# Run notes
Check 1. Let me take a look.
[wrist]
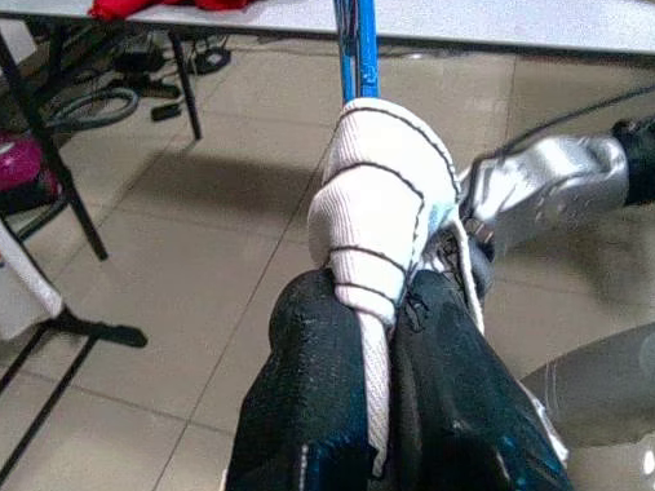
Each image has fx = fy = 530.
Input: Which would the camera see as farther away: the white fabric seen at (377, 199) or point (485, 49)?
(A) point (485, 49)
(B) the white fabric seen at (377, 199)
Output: A
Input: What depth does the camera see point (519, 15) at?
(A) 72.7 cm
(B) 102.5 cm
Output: A
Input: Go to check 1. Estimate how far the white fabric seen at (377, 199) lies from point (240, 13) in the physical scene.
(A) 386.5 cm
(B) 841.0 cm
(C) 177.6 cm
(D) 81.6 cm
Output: D
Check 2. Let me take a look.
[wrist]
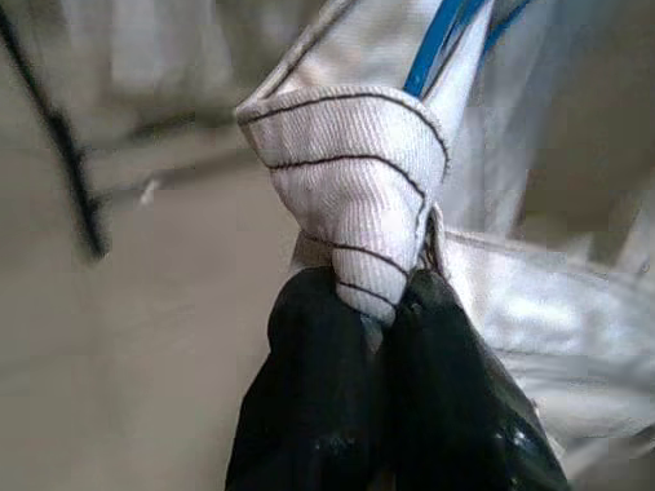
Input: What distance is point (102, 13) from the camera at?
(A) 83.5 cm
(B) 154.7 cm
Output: A
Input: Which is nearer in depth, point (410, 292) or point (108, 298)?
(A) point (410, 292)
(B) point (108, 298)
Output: A
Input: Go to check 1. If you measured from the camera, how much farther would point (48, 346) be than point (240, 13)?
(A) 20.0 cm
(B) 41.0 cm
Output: B
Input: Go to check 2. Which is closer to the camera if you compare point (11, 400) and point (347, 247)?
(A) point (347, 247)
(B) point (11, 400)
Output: A
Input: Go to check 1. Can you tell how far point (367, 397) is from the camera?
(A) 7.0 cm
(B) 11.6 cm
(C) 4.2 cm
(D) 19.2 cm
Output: A
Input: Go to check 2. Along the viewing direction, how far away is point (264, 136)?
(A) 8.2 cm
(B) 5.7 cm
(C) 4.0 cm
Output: A
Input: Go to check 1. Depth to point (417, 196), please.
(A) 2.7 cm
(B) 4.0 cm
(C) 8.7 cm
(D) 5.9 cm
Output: C
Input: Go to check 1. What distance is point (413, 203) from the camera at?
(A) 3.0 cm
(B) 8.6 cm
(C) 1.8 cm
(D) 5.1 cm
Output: B
